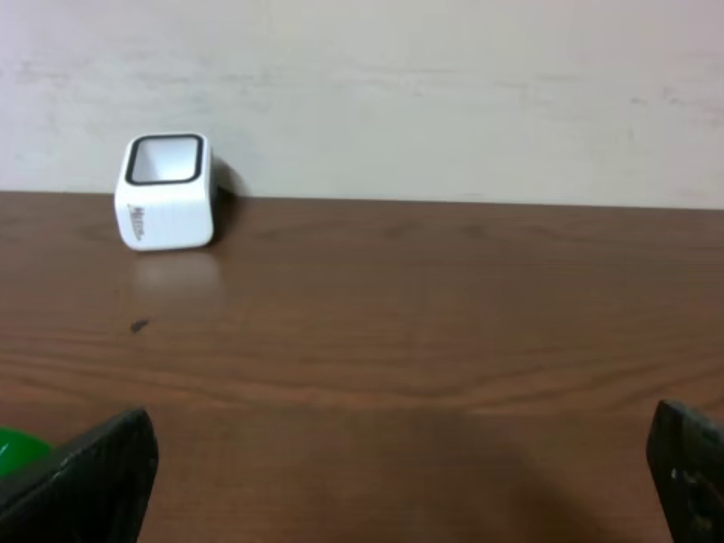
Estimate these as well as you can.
Prompt: Compared with the spot now at the image centre, does the white barcode scanner slip out of the picture earlier or later when the camera turns right?
Response: earlier

Prompt: Relative to the white barcode scanner, is the camera's pointing error a rightward one?
Response: yes

